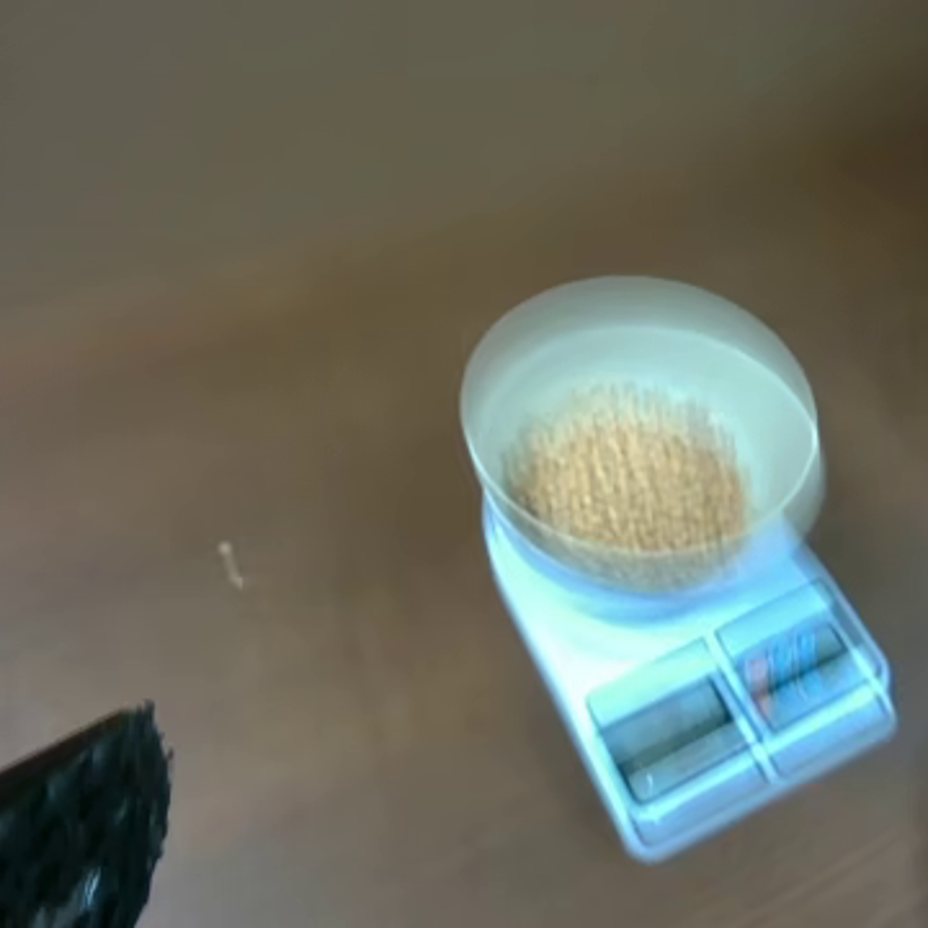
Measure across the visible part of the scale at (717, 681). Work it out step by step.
Physical size ≈ 27.1 cm
Opposite edges: (595, 283), (746, 813)
Apparent size = √((746 − 595)² + (813 − 283)²) = 551 px
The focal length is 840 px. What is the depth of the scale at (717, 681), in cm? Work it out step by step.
Depth = focal length × physical size ÷ apparent size = 840 × 27.1 ÷ 551 = 41.3 cm
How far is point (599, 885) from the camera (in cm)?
36.6
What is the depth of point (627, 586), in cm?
38.0
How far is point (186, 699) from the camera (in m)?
0.405
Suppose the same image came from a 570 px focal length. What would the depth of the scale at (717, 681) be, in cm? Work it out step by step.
Depth = focal length × physical size ÷ apparent size = 570 × 27.1 ÷ 551 = 28.0 cm
